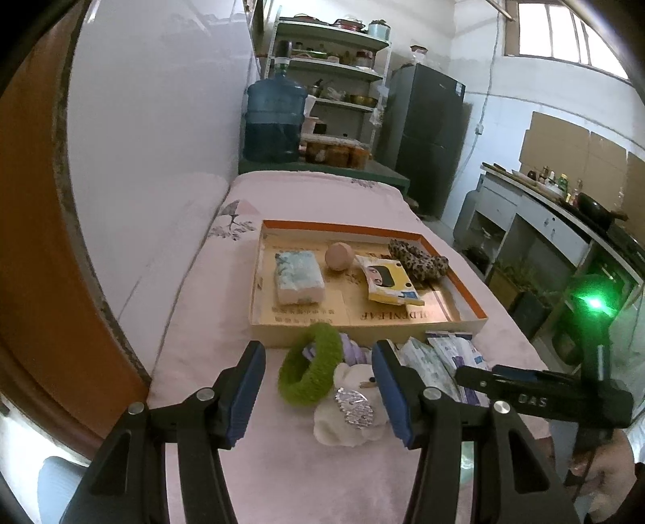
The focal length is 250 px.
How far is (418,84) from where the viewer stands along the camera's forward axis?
1417 mm

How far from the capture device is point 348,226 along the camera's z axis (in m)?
0.412

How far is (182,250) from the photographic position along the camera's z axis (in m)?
0.303

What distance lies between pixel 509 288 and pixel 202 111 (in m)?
1.509

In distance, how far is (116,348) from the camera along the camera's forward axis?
13.7cm

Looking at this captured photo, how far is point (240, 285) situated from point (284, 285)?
6.9 centimetres

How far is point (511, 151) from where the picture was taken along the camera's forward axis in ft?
4.361

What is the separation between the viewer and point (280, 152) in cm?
95.4

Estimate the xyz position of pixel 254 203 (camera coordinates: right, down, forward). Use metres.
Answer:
(-0.149, -0.179, 0.532)

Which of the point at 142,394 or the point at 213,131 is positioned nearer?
the point at 142,394

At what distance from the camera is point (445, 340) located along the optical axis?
0.236 metres

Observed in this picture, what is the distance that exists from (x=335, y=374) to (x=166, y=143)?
11.32 inches

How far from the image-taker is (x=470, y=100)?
5.115 ft

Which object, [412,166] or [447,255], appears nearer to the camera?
[447,255]

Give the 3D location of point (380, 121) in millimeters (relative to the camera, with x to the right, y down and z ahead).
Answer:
(518, -1363, 1739)

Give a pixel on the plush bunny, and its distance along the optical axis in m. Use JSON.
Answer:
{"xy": [349, 415], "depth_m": 0.128}

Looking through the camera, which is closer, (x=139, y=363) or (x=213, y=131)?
(x=139, y=363)

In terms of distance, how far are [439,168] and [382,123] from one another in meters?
0.676
